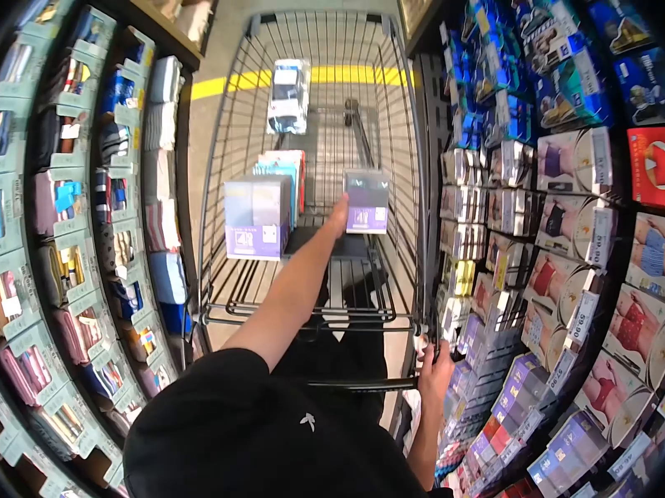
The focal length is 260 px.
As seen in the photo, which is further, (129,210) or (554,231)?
(129,210)

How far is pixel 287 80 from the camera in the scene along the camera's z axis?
648 millimetres

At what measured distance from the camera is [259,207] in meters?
0.46

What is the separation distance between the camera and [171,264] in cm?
107.6

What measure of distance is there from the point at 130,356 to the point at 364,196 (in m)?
1.07

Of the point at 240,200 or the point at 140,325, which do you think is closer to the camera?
the point at 240,200

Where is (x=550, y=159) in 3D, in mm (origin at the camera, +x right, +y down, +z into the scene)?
(506, -209, 401)

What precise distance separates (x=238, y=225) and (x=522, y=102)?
85.8cm

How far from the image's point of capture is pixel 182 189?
111.4 centimetres

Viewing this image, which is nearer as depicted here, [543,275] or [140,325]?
[543,275]

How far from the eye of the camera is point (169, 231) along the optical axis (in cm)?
106.6

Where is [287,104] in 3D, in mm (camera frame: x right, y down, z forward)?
(-134, -443, 684)

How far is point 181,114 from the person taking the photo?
1044 millimetres

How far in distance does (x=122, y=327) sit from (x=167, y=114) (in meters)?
0.99

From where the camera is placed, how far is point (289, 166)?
26.12 inches

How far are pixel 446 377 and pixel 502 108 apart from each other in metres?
0.67

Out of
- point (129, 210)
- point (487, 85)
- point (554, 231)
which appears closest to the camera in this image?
point (554, 231)

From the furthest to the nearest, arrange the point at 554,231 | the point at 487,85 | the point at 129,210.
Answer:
the point at 129,210
the point at 487,85
the point at 554,231

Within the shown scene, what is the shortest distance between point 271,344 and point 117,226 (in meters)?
0.88

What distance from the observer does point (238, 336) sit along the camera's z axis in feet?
0.84

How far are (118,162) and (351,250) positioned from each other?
928 mm

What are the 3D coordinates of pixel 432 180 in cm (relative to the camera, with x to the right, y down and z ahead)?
(47.0, -32.1, 111.0)

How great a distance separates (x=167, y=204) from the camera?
101.9 centimetres
